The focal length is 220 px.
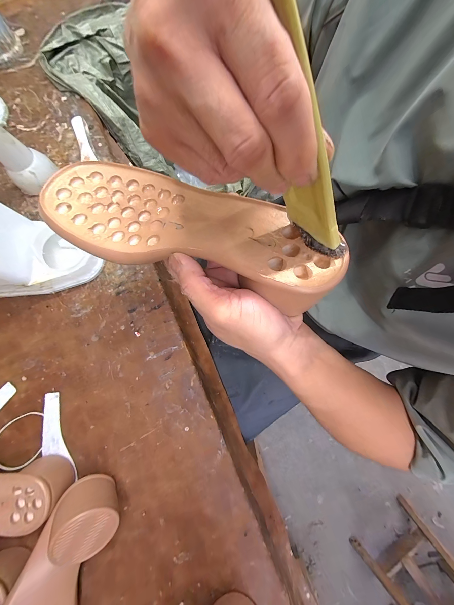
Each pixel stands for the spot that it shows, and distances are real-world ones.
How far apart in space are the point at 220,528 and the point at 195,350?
25.0cm

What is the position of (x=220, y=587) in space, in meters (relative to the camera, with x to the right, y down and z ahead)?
(-0.008, 0.376, 0.294)

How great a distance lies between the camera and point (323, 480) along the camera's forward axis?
0.948 metres

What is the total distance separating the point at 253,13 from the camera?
6.9 centimetres

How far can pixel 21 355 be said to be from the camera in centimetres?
34.3

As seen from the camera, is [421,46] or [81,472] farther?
[81,472]

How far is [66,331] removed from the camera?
34.9 centimetres

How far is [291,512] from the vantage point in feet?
3.075

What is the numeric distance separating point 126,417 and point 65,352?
0.453ft

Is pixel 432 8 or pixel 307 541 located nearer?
pixel 432 8

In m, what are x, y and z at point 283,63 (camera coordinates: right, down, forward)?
(0.019, -0.079, 0.073)

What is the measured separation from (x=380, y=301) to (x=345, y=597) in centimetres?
138.6

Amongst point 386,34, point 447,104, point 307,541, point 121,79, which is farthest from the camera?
point 307,541

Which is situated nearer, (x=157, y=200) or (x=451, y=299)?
(x=451, y=299)

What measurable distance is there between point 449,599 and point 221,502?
1.255 metres

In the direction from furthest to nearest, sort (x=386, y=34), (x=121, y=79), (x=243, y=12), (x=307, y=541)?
(x=307, y=541) > (x=121, y=79) > (x=386, y=34) > (x=243, y=12)

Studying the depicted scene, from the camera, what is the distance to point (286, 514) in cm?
93.5

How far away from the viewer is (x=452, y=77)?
5.41 inches

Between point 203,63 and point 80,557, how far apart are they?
0.451 meters

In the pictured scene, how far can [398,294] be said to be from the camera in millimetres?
194

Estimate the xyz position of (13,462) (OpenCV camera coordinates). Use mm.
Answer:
(-303, 227, 316)

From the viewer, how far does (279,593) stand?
296 millimetres

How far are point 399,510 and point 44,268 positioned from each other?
4.737 ft
